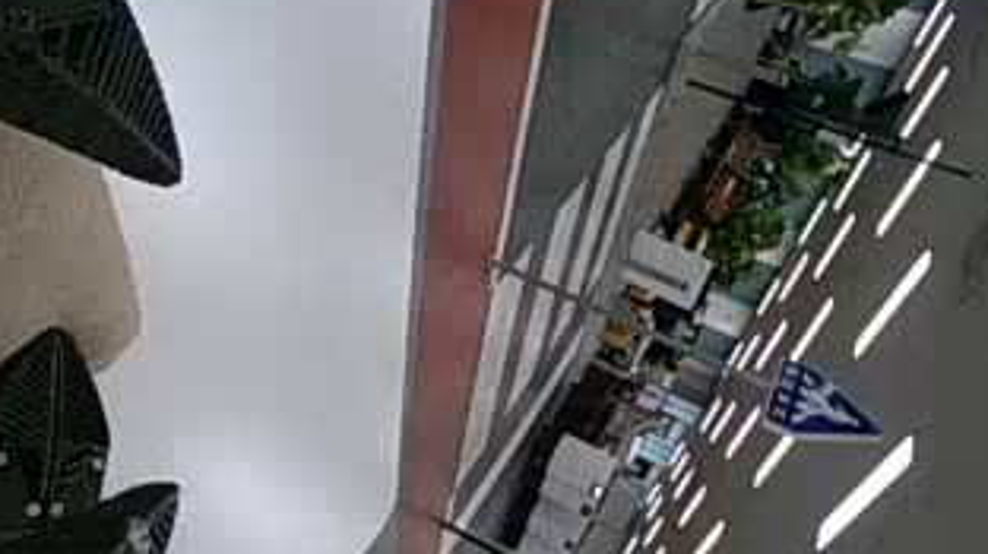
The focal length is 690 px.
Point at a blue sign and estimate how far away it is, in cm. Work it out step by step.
Pixel: (821, 400)
Endpoints: (772, 388), (878, 432)
Size in pixels = √((878 - 772)² + (432 - 388)²) = 115 px
Actual size ≈ 49.0 cm
Depth = focal length × actual size / size in pixels = 690 × 49.0 / 115 = 294.0 cm
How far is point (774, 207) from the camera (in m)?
9.509
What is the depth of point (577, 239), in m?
5.351
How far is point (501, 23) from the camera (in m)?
2.573
